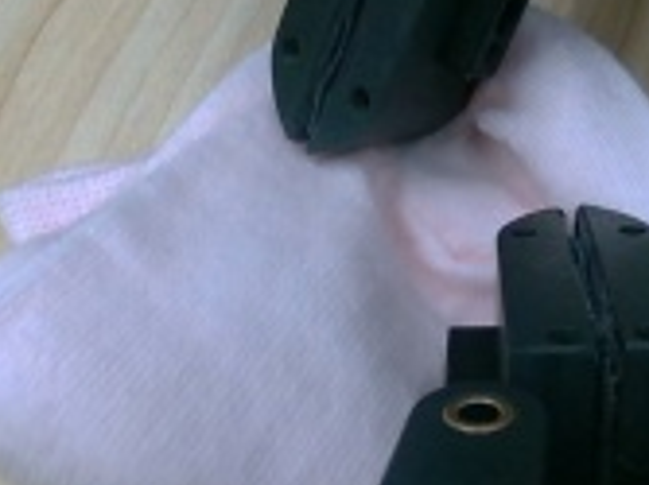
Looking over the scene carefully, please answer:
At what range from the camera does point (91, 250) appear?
0.312ft

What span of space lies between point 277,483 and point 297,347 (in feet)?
0.046

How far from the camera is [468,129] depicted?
104 millimetres

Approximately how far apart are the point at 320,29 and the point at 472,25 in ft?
0.060

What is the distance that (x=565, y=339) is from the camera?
0.074 m

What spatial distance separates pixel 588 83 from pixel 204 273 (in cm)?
5.0

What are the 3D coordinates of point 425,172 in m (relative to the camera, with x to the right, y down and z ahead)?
(0.013, -0.009, 0.105)

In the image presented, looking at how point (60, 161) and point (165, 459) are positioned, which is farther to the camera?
point (60, 161)

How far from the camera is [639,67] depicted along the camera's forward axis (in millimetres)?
131

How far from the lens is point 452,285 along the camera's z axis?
100 millimetres

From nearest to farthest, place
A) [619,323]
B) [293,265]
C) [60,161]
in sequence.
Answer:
[619,323]
[293,265]
[60,161]

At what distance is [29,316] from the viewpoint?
0.296ft

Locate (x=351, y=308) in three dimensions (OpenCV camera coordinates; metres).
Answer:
(0.003, 0.007, 0.092)

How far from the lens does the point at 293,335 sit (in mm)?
89

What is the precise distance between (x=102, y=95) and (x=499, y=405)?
0.107 meters

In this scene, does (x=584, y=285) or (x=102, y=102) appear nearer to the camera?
(x=584, y=285)

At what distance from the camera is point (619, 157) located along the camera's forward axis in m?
0.096

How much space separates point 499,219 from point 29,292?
0.051 m

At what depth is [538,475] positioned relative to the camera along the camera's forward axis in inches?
2.39

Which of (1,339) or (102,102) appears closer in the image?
(1,339)

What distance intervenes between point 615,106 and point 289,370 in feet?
0.163

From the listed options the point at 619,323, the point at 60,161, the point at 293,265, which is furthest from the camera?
the point at 60,161

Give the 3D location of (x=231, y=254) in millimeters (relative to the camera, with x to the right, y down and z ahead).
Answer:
(-10, 1, 100)
